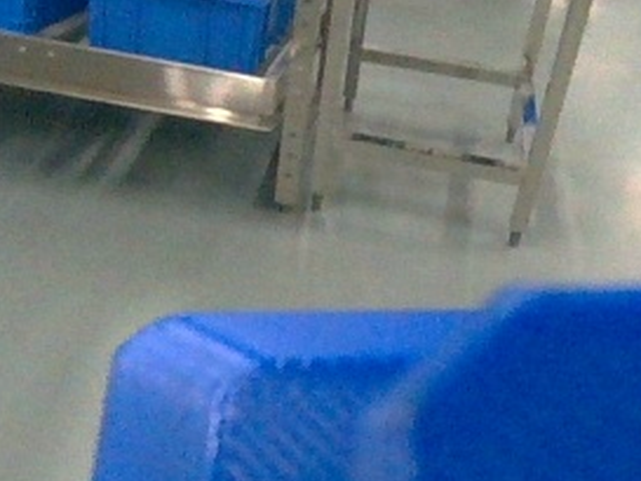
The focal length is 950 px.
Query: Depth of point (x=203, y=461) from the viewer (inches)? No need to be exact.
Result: 3 inches
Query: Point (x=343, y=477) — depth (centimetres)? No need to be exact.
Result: 7 centimetres
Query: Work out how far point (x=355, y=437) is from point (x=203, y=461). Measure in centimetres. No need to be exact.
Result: 2 centimetres
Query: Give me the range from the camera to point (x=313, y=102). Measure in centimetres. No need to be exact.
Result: 213 centimetres
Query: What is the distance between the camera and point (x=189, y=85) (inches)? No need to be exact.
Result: 75 inches
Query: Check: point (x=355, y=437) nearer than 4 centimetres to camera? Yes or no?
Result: no
